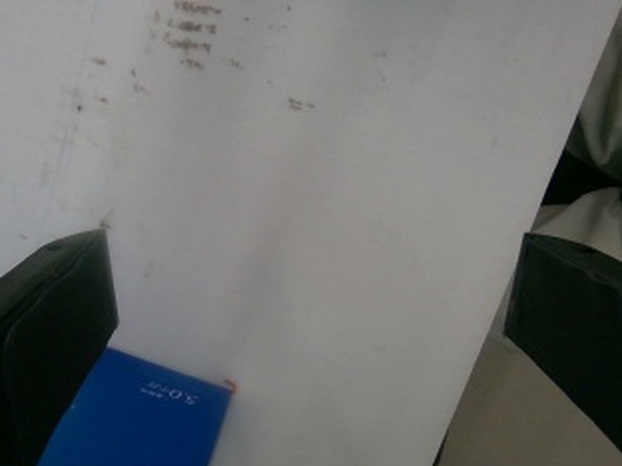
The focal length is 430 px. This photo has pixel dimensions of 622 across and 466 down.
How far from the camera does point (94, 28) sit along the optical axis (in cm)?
25.5

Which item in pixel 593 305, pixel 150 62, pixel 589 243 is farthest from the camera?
pixel 589 243

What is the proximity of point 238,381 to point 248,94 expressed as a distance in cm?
18.6

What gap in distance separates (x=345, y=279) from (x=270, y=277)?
4.8 centimetres

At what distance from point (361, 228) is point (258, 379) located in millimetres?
121

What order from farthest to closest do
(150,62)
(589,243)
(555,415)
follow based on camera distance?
(555,415) > (589,243) > (150,62)

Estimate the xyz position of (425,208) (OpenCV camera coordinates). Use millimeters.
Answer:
(70, -15, 276)

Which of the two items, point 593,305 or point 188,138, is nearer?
point 593,305

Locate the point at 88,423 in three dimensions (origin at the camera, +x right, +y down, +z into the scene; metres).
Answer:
(-0.114, 0.098, 0.210)

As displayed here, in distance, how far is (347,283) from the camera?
28.0cm

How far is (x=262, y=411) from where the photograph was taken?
0.947 feet

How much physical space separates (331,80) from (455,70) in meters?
0.073

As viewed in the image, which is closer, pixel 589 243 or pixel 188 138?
pixel 188 138

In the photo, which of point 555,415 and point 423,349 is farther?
point 555,415

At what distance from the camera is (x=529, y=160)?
0.904ft

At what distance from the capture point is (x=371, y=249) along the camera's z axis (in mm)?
278

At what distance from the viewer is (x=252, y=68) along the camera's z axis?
0.262 metres

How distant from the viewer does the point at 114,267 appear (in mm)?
273

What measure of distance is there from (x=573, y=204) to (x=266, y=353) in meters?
0.354

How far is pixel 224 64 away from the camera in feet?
0.857

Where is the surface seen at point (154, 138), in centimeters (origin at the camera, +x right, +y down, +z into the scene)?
(-9.9, -6.0, 26.5)

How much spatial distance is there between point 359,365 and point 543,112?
0.192 meters

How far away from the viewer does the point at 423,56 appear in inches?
10.45
